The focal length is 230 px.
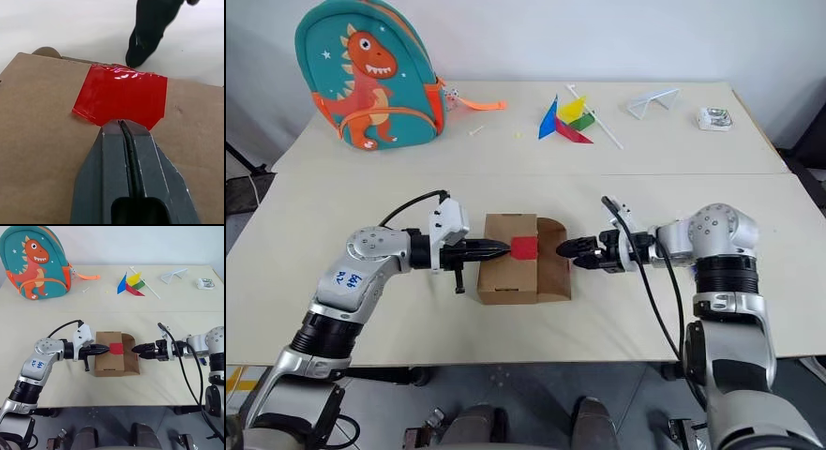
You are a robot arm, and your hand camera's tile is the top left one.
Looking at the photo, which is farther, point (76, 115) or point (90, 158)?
point (76, 115)

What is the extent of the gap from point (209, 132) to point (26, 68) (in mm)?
108

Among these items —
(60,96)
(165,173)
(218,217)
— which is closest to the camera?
(165,173)

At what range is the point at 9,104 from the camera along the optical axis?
119 millimetres

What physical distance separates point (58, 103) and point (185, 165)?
0.069 meters

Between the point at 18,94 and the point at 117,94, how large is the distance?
54 millimetres

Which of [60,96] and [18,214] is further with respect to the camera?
[60,96]

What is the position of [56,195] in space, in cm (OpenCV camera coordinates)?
(-2.1, 3.1, 8.5)

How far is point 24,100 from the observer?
0.400 feet

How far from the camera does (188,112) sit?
0.118 meters

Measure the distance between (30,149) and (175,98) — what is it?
0.252 ft

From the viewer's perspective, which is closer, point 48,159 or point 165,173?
point 165,173

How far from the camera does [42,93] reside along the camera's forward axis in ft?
0.409

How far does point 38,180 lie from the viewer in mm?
91

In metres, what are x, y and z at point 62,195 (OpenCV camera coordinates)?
(-0.018, 0.031, 0.084)

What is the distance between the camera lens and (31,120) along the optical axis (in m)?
0.114

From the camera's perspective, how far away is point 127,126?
8.1 cm

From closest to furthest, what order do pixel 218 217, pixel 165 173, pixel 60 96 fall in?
pixel 165 173 → pixel 218 217 → pixel 60 96

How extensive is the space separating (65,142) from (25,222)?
0.036 metres

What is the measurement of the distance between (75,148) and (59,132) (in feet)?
0.042

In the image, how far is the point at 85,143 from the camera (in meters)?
0.102

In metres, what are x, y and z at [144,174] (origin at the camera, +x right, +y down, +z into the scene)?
(0.009, 0.016, 0.061)

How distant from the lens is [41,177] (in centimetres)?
9.2
